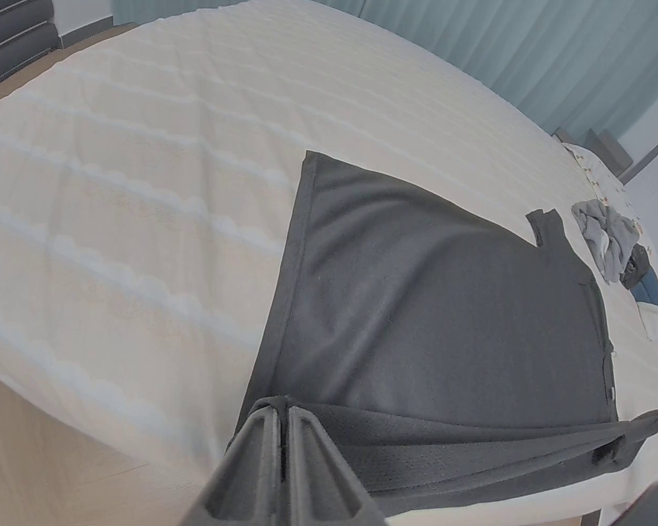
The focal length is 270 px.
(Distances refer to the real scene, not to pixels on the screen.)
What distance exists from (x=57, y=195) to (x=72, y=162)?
0.143ft

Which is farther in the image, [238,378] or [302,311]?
[302,311]

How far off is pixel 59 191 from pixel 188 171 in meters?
0.120

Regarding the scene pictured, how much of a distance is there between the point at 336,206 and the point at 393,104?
328mm

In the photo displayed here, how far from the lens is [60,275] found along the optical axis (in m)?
0.138

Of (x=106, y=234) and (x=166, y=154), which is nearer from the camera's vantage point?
(x=106, y=234)

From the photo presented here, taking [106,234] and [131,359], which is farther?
[106,234]

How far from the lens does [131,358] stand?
0.456 ft

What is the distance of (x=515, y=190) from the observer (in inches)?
19.08

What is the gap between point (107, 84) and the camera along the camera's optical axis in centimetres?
24.8

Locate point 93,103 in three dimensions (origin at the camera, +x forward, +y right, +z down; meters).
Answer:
(0.225, -0.272, -0.200)

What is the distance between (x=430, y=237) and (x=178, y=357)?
10.34 inches

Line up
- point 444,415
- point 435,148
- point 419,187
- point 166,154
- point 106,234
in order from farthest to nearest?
point 435,148 > point 419,187 > point 166,154 > point 444,415 > point 106,234

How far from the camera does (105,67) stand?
0.870 ft

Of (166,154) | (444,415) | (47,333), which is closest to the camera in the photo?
(47,333)

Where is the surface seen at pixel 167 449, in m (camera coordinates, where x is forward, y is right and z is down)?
(0.129, -0.097, 0.117)

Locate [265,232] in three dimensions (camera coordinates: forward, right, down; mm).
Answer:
(224, -52, -26)

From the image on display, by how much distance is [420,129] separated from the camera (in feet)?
1.451

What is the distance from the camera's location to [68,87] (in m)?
0.222

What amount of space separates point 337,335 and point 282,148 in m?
0.206

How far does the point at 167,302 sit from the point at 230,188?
11.9 cm

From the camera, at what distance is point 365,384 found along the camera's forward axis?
184 millimetres

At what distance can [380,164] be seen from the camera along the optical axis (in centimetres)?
33.7
